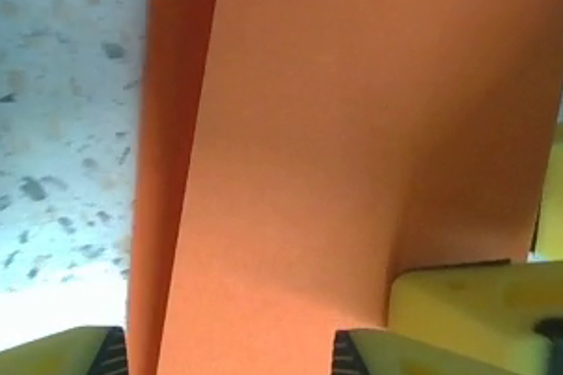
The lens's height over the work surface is 10.9 cm.
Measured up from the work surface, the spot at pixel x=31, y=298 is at 0.0 cm.
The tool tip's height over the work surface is 4.3 cm.
